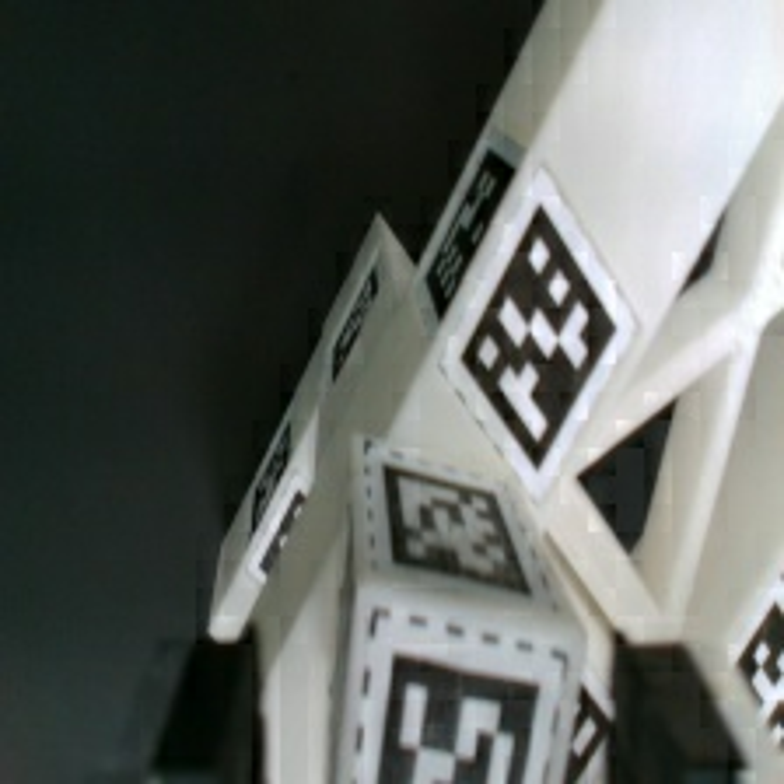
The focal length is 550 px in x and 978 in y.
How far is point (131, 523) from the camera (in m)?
0.20
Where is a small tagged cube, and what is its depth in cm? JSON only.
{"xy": [463, 659], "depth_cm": 6.9}
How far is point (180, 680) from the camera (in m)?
0.07
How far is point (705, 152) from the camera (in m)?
0.09
